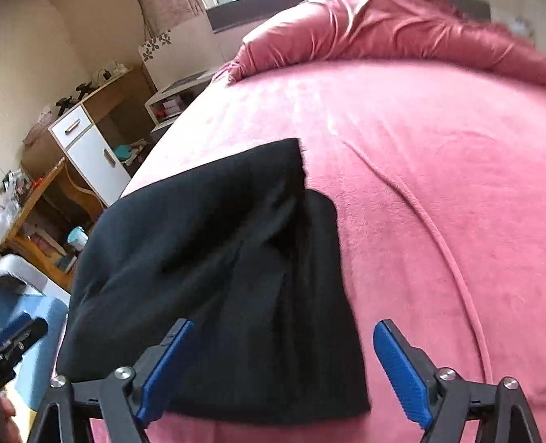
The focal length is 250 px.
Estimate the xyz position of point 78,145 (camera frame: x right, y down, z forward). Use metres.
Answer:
(-1.090, -0.464, 1.059)

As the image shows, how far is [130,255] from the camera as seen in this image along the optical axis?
22.0cm

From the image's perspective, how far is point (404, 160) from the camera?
0.952 ft

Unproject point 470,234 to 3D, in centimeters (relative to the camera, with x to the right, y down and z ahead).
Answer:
(19.5, 0.7, 19.5)

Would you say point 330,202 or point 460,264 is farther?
point 330,202

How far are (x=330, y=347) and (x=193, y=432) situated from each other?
13.9 centimetres

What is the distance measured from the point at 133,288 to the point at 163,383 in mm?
159

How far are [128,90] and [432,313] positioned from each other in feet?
7.29

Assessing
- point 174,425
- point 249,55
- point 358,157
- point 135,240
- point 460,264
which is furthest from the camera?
point 249,55

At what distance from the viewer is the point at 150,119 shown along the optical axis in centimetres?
175.5

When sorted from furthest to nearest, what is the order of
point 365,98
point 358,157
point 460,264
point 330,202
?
point 365,98 > point 358,157 > point 330,202 > point 460,264

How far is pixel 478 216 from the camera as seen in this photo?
205 mm

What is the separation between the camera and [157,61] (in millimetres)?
1402

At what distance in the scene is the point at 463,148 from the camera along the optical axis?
283 mm

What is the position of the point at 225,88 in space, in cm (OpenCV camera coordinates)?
(-16.8, -47.4, 79.0)

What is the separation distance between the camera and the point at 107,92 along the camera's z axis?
1.38 metres

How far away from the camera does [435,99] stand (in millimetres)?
407

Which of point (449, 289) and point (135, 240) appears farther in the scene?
point (135, 240)

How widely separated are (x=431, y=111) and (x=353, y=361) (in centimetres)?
45.2

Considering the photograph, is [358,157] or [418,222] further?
[358,157]

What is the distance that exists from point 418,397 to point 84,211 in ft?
5.01

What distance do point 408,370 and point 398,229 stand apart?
179mm

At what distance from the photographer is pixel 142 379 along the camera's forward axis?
0.06 meters
